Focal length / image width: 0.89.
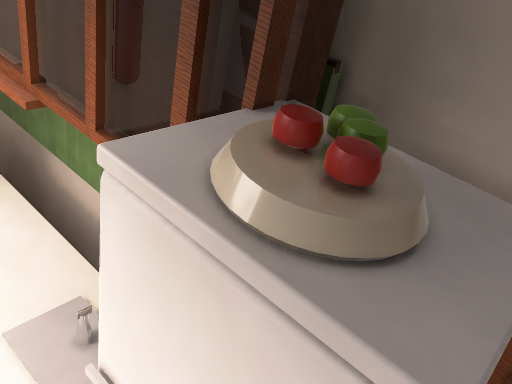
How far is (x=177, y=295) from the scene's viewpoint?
87.8 cm

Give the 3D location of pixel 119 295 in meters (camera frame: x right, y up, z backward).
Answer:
(-0.313, -0.237, -1.047)

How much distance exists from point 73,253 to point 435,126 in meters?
1.847

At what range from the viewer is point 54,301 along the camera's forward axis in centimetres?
208.7

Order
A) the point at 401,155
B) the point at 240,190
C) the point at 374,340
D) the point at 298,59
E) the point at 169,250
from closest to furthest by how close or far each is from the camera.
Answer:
the point at 374,340
the point at 240,190
the point at 169,250
the point at 401,155
the point at 298,59

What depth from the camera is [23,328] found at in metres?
1.919

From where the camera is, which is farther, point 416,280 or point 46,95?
point 46,95

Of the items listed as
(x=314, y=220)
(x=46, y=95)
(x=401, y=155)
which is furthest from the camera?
(x=46, y=95)

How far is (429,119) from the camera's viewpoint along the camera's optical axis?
146.7 cm

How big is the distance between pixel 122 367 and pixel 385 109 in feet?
3.730

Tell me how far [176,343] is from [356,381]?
1.406 feet

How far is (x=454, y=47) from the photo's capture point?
1.356 meters

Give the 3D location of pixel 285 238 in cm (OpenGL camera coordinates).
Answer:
(4.7, -7.5, -73.5)

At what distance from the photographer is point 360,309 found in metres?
0.660

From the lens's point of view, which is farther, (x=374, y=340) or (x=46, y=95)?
(x=46, y=95)

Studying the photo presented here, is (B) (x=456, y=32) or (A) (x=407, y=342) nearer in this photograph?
(A) (x=407, y=342)

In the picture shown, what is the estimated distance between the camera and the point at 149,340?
1012 millimetres

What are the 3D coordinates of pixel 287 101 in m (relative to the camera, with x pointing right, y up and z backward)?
(0.092, 0.263, -1.329)

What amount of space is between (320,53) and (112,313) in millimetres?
912

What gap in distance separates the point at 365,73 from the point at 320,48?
0.304 meters

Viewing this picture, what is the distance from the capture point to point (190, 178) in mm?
872

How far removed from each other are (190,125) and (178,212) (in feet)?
1.099

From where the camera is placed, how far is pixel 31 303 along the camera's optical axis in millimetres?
2054
